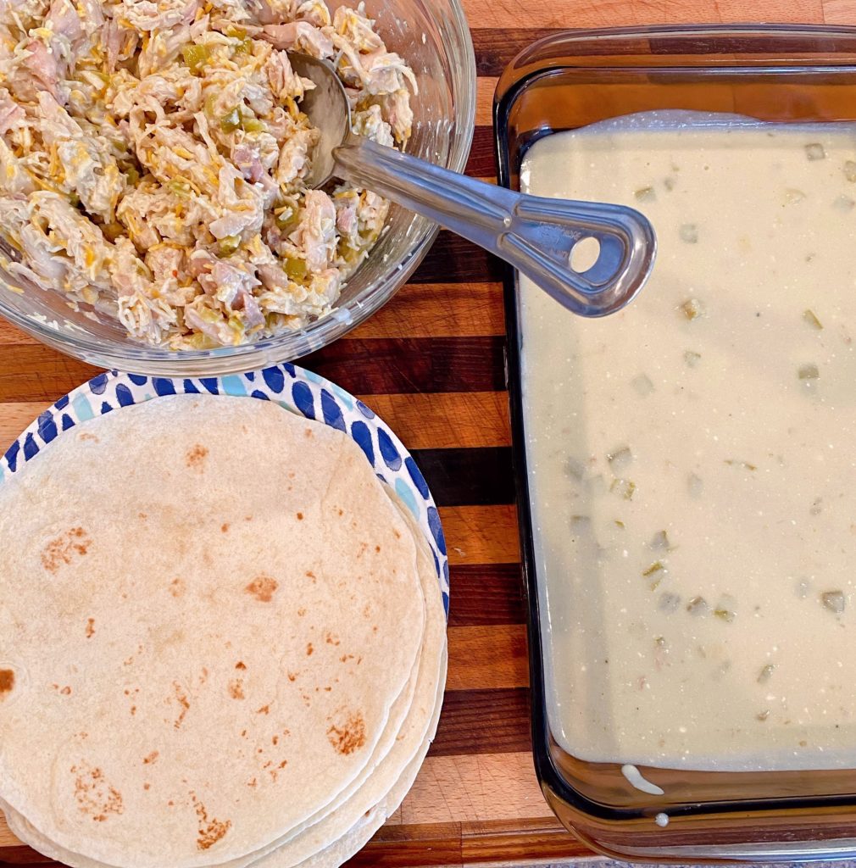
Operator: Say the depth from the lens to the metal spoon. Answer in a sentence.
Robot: Relative to the camera, the metal spoon sits at a depth of 21.0 in.
